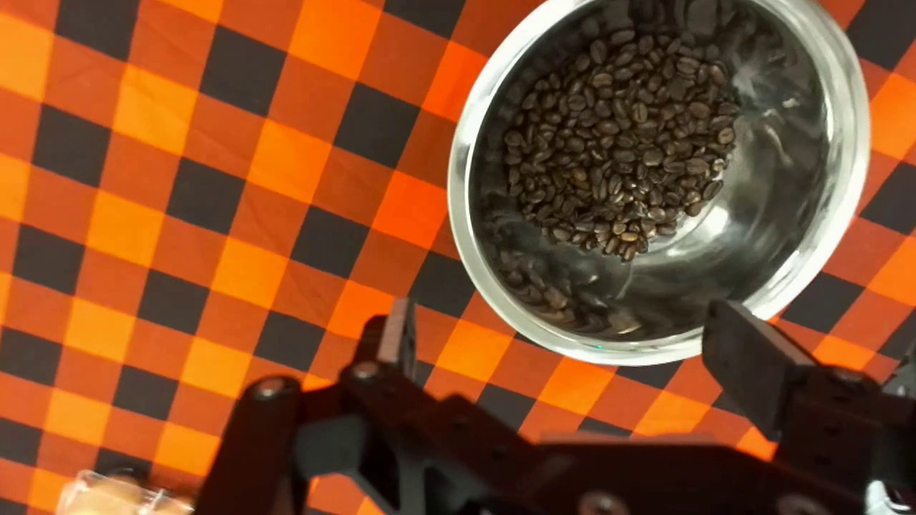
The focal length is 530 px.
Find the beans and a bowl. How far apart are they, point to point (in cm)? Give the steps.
Beans: at (622, 144), depth ~ 28.8 cm
Bowl: at (776, 214), depth ~ 28.7 cm
Gap across the image ~ 9.2 cm
Depth gap = 28.8 - 28.7 = 0.1 cm
Total distance = sqrt(gap across the image**2 + depth gap**2) = sqrt(9.2**2 + 0.1**2) = 9.2 cm
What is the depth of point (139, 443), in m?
0.392
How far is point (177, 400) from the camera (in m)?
0.380
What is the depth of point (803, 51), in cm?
23.7
